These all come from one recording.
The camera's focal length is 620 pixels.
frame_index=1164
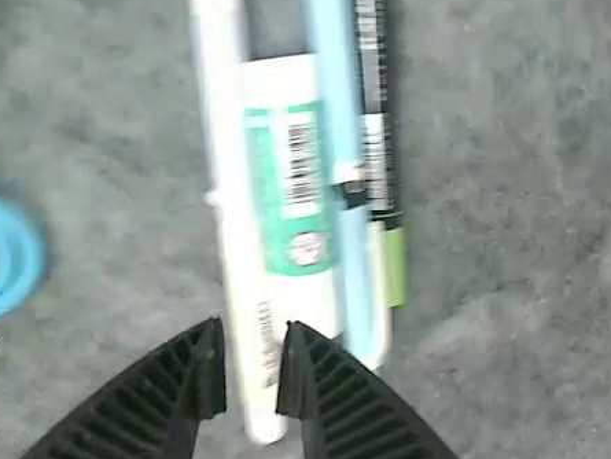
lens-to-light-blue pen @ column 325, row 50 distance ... 17.2 cm.
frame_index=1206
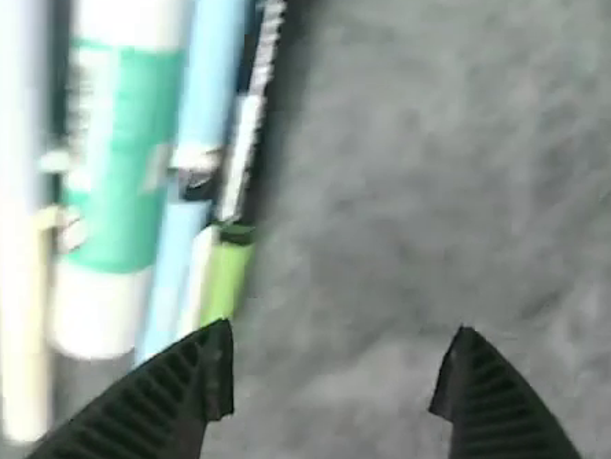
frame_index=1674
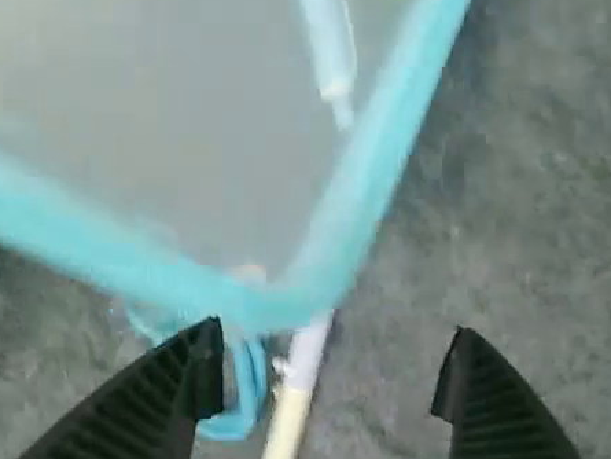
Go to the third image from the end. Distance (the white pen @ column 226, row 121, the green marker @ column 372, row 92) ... 4.3 cm.
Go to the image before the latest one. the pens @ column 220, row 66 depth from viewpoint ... 12.4 cm.
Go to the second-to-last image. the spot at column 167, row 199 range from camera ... 13.5 cm.
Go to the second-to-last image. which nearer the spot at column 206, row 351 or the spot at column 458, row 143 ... The spot at column 206, row 351.
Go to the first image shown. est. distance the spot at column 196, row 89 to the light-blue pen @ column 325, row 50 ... 3.8 cm.
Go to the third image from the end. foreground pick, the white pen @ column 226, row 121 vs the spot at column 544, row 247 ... The white pen @ column 226, row 121.
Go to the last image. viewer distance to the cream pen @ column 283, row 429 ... 24.8 cm.
